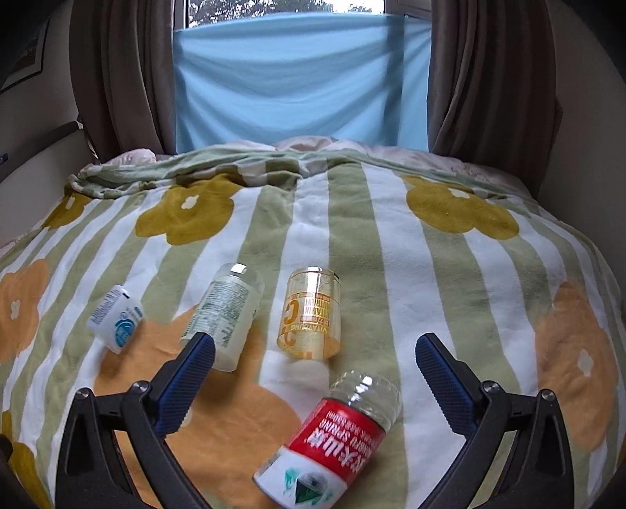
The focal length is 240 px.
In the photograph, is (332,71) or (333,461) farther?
(332,71)

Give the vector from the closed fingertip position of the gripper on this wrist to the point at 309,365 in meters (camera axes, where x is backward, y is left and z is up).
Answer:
(-0.103, 0.004, -0.063)

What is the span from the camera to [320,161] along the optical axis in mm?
511

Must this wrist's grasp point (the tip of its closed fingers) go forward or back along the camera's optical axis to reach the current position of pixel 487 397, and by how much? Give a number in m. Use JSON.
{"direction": "back", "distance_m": 0.072}

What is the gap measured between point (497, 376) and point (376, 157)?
596 millimetres

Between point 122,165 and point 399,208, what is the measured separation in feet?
2.63

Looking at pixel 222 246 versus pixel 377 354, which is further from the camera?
pixel 222 246

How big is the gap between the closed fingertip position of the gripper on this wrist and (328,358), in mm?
124

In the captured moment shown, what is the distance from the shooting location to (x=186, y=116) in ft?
2.70

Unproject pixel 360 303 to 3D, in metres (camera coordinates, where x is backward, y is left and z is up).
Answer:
(-0.287, -0.059, -0.044)

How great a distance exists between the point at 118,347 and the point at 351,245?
1.144 feet

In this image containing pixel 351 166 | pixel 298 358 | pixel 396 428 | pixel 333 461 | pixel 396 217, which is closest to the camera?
pixel 333 461

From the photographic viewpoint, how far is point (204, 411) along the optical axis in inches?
7.52

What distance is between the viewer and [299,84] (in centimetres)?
75.1

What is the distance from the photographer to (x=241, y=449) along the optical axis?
0.537 feet

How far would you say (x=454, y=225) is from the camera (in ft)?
1.14

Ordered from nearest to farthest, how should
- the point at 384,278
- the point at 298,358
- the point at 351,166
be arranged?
the point at 298,358 < the point at 384,278 < the point at 351,166

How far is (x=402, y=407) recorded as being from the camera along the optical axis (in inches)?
7.66

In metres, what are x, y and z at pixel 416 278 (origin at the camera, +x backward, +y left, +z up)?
(-0.299, -0.138, -0.014)

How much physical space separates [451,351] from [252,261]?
29.1 cm

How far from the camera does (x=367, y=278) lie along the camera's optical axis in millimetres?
308

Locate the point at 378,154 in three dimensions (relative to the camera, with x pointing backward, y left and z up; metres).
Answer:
(-0.644, -0.198, 0.339)

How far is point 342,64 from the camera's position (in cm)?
68.3

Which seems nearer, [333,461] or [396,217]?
[333,461]

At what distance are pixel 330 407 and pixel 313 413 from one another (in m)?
0.01

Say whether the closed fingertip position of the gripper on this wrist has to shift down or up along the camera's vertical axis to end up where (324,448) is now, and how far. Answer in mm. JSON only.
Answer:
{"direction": "down", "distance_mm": 84}

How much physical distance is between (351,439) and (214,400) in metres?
0.14
